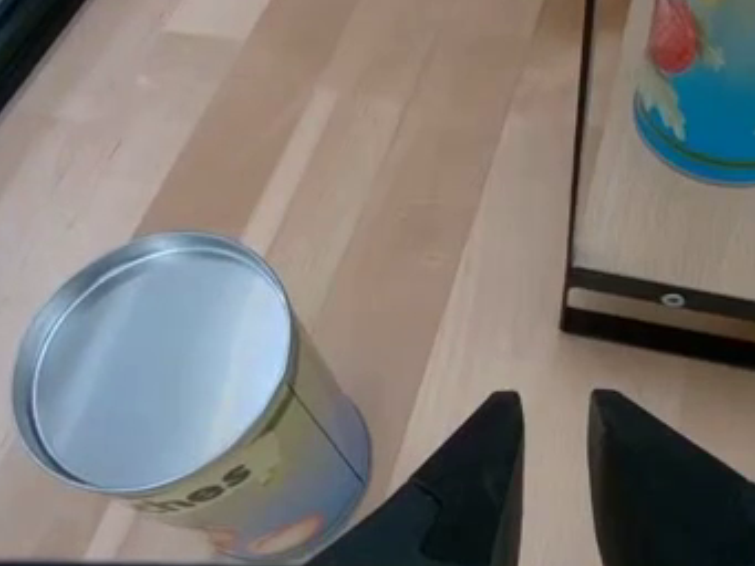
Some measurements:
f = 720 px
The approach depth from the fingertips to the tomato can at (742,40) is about 115 millimeters.
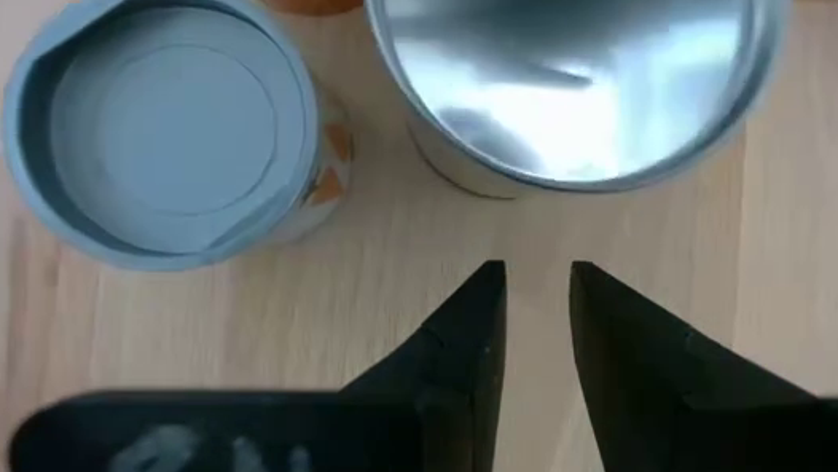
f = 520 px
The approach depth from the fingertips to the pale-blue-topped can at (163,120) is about 20 millimeters.
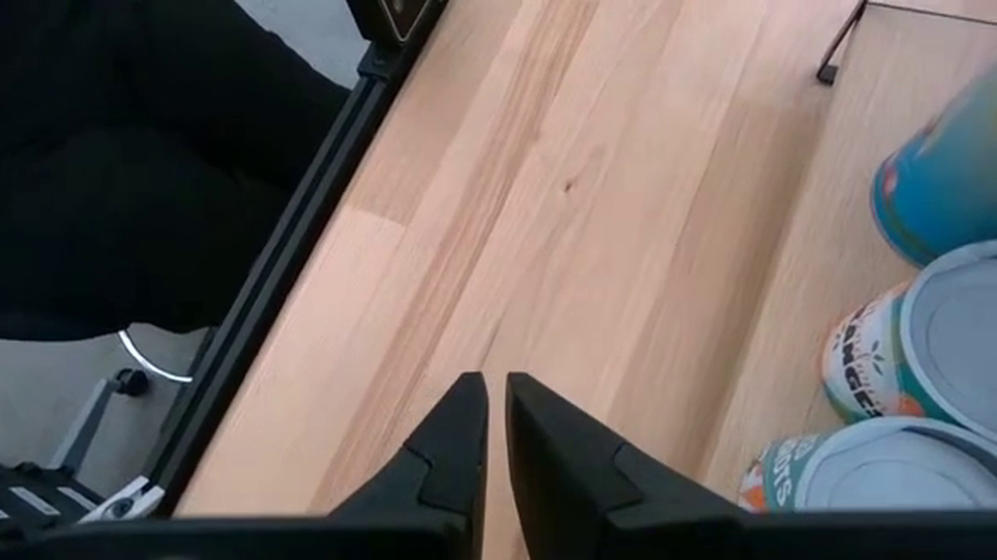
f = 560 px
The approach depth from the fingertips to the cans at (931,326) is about 64 millimeters.
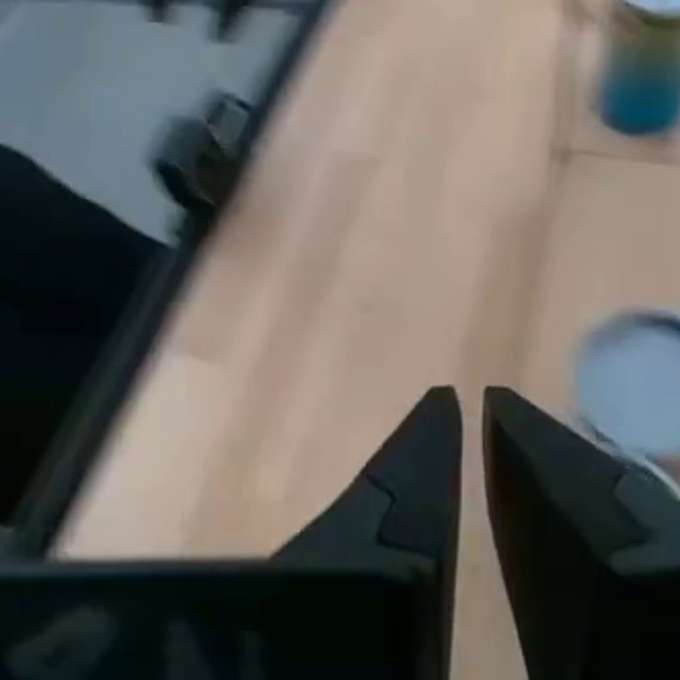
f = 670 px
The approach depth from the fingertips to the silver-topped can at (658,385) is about 149 millimeters.
